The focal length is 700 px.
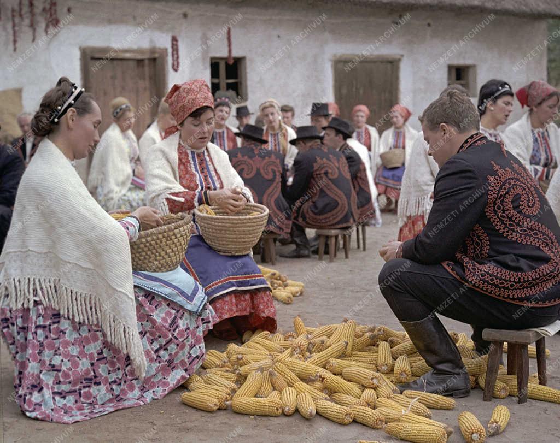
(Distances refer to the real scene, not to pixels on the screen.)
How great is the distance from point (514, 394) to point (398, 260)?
105 cm

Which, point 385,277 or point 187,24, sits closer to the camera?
point 385,277

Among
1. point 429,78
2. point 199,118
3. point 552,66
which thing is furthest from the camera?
point 552,66

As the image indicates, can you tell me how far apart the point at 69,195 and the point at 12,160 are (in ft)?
8.83

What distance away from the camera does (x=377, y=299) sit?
662cm

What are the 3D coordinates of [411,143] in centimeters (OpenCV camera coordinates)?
(236, -141, 1252)

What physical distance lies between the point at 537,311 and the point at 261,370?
66.2 inches

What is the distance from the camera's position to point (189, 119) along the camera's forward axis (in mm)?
5367

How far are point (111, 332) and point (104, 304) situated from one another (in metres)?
0.17

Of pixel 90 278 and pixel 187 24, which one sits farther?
pixel 187 24

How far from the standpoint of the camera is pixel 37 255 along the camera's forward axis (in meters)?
3.91

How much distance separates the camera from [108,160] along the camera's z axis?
8727 mm

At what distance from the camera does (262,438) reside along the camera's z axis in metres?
3.67

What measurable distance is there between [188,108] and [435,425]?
2.95 m

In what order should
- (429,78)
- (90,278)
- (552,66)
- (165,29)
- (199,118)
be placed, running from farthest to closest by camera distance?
(552,66)
(429,78)
(165,29)
(199,118)
(90,278)

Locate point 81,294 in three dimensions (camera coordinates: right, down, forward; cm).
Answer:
(-112, 41, 393)

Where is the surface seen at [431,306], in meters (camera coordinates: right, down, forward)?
(0.89, 0.50, 4.11)

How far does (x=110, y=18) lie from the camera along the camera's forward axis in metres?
11.4

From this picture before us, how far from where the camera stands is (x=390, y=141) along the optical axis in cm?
1279

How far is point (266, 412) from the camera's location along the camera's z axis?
12.9 feet

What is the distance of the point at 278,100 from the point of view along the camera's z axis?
1368cm

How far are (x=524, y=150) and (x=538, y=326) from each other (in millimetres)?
3405

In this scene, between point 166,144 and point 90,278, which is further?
point 166,144
